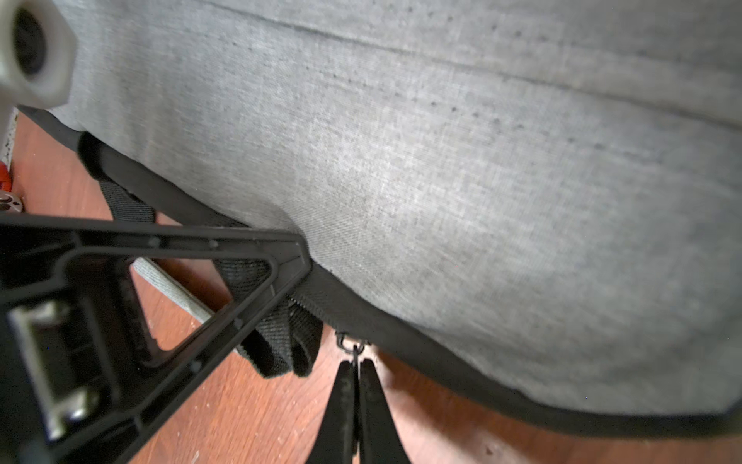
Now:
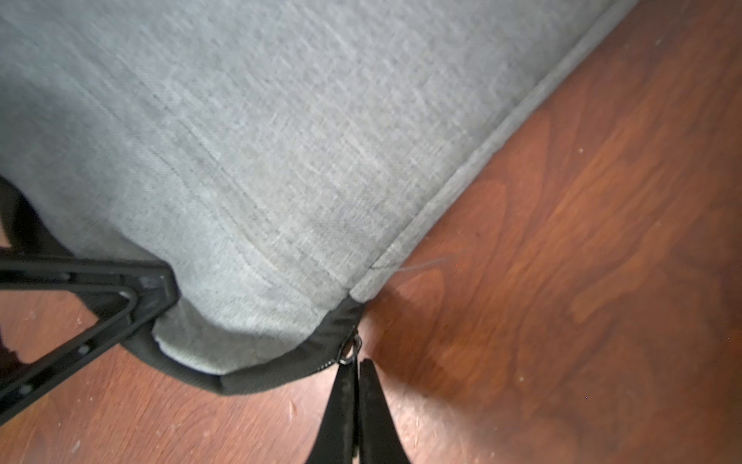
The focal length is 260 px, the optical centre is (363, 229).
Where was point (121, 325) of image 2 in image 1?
[266, 296]
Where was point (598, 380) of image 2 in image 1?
out of view
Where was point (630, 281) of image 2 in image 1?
out of view
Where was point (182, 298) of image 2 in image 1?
[323, 264]
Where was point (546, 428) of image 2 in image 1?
out of view
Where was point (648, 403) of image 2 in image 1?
out of view
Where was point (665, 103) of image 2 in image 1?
out of view
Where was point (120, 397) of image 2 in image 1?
[237, 402]
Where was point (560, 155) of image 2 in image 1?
out of view
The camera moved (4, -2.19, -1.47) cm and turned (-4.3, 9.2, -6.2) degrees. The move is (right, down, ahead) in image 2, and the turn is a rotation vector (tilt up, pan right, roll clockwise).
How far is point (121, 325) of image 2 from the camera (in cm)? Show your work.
Match in image 1: (266, 296)
Lens distortion: small
Without the rotation = (266, 296) rotated by (4.3, -9.2, 6.2) degrees = (211, 266)
Parallax in x = 211 - 121 = 90 px
Pixels from centre = 211 - 363 = -152 px
Depth = (focal length · move right - pixels from centre · move ahead) / parallax = (260 · 4 - (-152) · (-1.47)) / 90 = (1040 - 223.44) / 90 = 816.56 / 90 = 9.1 cm
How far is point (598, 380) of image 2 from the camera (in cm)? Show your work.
Match in image 1: out of view, so can't triangulate
Depth by eye ≈ 8.5 cm
